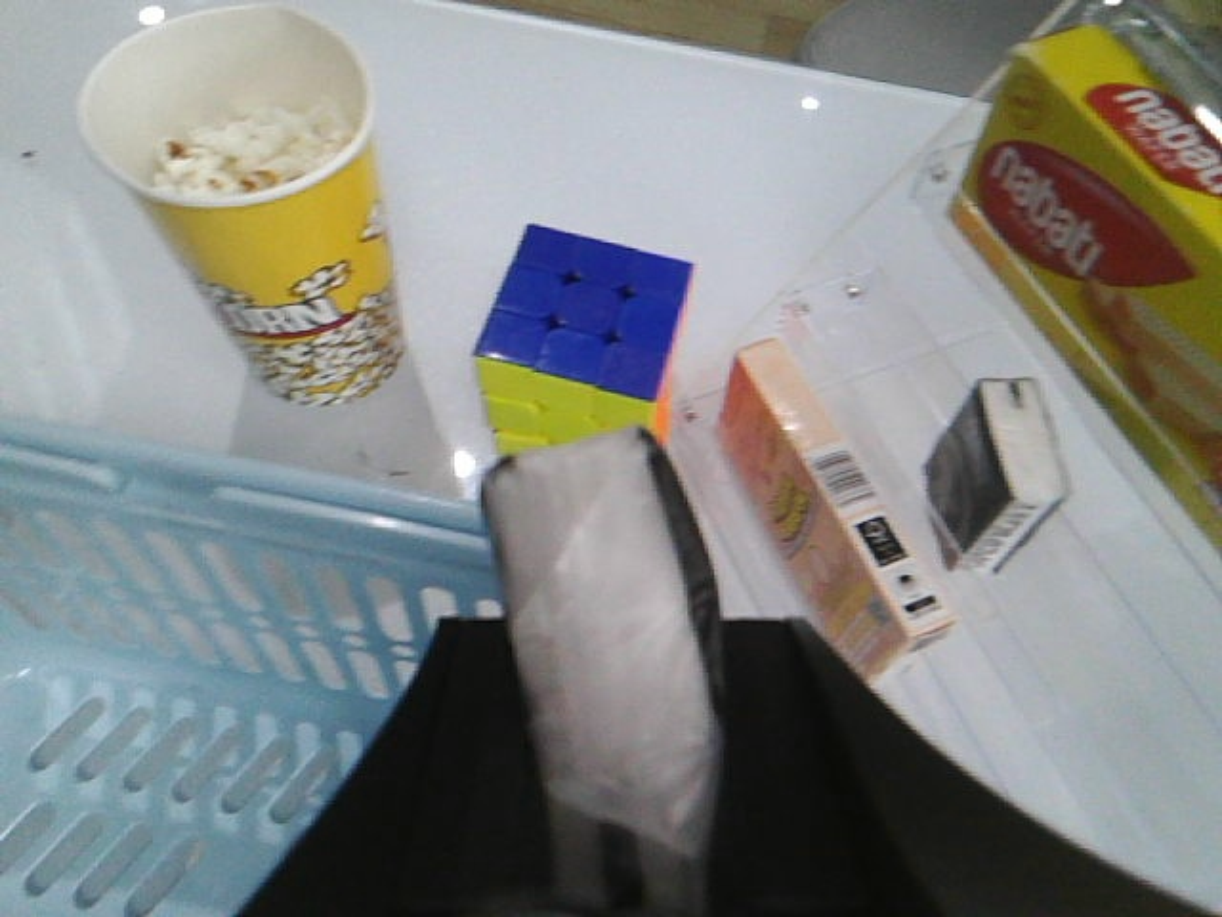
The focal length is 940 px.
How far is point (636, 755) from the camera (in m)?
0.091
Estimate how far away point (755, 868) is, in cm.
8.1
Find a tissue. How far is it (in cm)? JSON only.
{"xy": [594, 554], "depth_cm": 10.0}
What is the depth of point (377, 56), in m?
0.671
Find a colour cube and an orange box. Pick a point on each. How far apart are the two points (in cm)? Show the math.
Colour cube: at (575, 335), depth ~ 44.5 cm
Orange box: at (831, 497), depth ~ 41.2 cm
Difference in the image plane ~ 13.6 cm
Depth difference = 44.5 - 41.2 = 3.3 cm
Total distance = sqrt(difference in the image plane**2 + depth difference**2) = sqrt(13.6**2 + 3.3**2) = 14.0 cm
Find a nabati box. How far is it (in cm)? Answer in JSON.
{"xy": [1108, 213], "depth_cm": 33.4}
